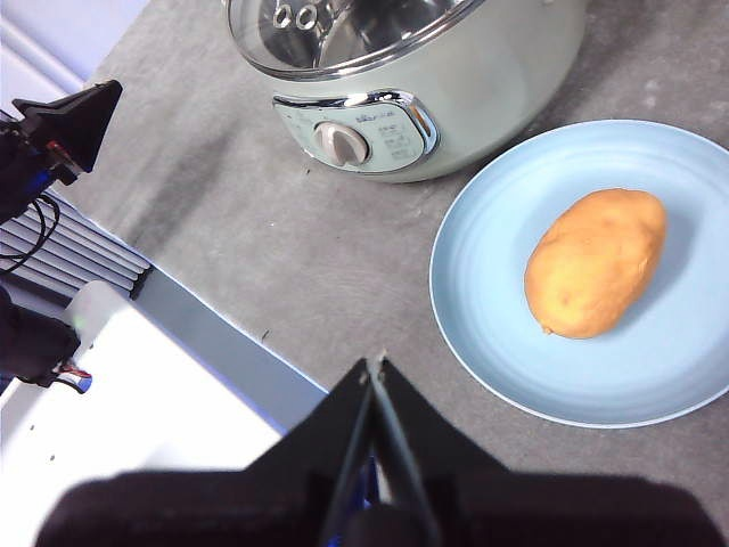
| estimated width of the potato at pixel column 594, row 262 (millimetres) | 59 |
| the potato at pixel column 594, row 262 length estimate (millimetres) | 93 |
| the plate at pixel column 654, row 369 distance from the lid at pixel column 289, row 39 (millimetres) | 331 |
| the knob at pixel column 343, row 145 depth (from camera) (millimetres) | 348 |
